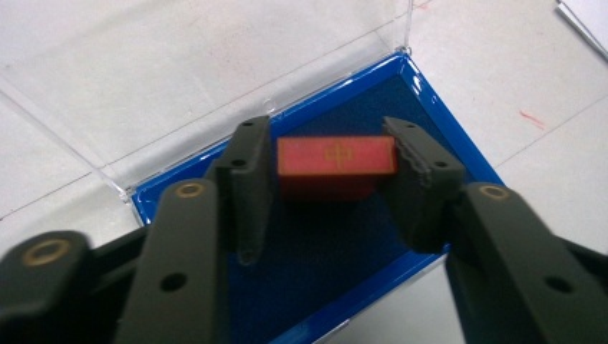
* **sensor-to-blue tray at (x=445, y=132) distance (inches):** 5
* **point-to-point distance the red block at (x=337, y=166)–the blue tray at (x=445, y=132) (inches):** 3
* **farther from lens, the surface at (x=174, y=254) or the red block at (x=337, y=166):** red block at (x=337, y=166)
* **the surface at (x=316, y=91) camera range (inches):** 6
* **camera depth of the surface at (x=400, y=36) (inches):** 6
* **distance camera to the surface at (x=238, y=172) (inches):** 3
